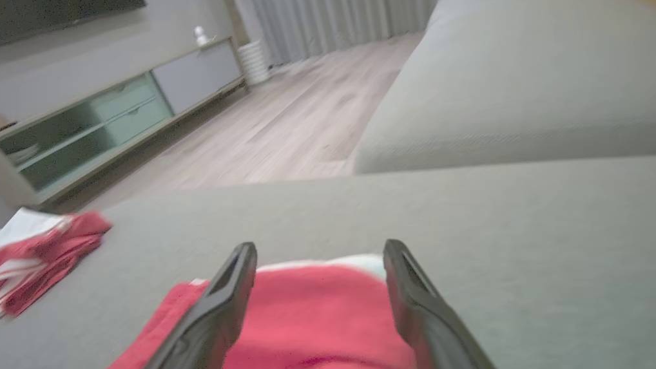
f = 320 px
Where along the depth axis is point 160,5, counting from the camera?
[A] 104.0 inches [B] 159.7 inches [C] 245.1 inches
A
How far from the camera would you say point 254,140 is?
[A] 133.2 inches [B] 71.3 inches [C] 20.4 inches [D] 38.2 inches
B
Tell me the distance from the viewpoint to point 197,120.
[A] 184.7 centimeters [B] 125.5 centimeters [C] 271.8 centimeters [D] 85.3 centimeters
C
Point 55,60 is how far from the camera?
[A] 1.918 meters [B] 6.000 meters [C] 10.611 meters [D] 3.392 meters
A
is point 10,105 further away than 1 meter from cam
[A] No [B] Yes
B
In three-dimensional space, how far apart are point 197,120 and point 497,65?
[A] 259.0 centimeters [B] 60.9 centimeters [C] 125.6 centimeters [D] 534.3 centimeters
A
